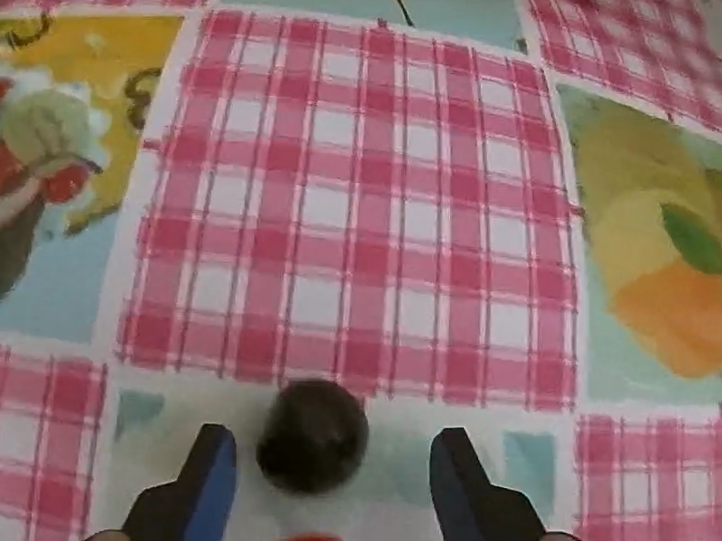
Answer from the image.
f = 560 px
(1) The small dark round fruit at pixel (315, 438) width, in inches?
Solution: 0.9in
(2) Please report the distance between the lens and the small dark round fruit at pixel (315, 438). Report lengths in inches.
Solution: 4.3in
